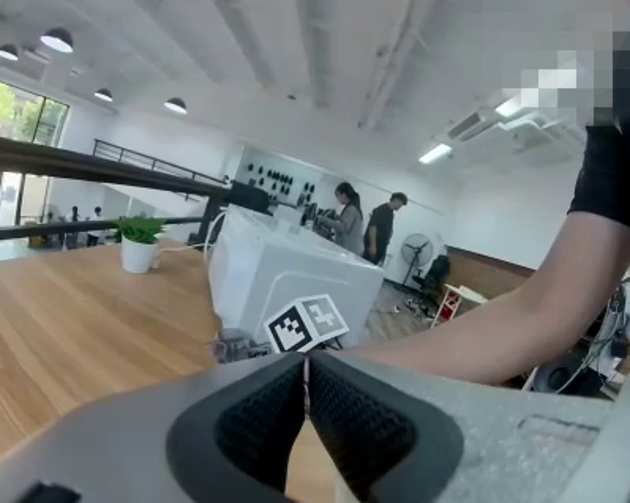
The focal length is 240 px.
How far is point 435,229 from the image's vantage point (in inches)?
210.00

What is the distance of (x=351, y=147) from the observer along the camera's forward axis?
5256 millimetres

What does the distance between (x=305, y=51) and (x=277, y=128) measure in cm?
239.9

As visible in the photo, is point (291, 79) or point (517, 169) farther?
point (291, 79)

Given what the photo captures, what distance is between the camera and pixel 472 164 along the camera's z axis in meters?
4.353

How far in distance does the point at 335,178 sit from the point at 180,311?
5.473 meters

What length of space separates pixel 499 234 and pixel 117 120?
32.155ft

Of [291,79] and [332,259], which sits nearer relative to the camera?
[332,259]

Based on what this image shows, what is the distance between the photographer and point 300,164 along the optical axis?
18.500 feet

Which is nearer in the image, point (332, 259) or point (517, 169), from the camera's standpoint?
point (332, 259)

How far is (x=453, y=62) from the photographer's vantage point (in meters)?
2.259

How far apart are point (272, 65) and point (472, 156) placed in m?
4.582

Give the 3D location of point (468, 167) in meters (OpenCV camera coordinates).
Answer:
(3.557, -1.872, 4.779)

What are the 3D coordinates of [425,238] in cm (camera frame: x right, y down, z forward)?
(260.4, -26.9, 534.8)

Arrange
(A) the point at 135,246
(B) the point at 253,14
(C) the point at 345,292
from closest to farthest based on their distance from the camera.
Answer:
(C) the point at 345,292
(A) the point at 135,246
(B) the point at 253,14

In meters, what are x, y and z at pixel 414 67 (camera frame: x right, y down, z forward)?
(1.454, -2.613, 2.702)

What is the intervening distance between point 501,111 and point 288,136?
449.0 centimetres

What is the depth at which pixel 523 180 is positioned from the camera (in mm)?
3239

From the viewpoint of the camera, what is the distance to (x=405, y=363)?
267 mm

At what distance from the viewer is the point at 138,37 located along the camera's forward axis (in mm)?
3052

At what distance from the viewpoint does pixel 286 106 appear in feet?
17.012

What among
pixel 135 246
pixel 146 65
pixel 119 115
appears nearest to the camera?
pixel 135 246

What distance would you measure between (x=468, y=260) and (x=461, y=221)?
1032mm
